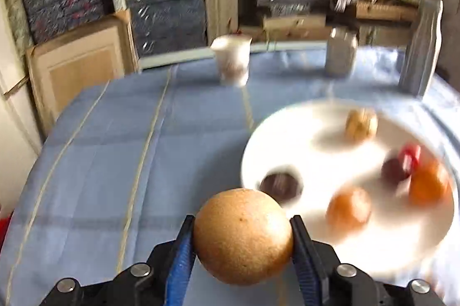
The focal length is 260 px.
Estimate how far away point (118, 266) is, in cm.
22.1
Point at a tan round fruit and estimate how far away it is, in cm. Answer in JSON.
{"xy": [242, 231], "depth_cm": 9.5}
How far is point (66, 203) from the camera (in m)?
0.278
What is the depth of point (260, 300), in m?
0.197
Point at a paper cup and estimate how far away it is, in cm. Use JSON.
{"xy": [231, 50], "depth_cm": 42.2}
